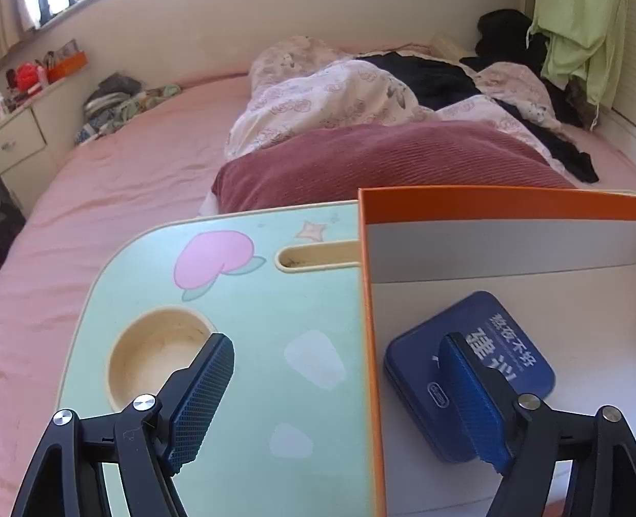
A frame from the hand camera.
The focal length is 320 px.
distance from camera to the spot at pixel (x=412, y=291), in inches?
About 7.6 inches.

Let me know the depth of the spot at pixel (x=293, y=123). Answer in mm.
About 402 millimetres.

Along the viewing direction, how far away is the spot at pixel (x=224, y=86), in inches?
About 42.4 inches.

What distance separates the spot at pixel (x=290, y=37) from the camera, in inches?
About 38.4 inches.

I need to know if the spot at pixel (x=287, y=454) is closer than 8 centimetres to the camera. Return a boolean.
False

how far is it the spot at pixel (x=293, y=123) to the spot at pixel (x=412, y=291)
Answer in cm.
About 30.5 centimetres.

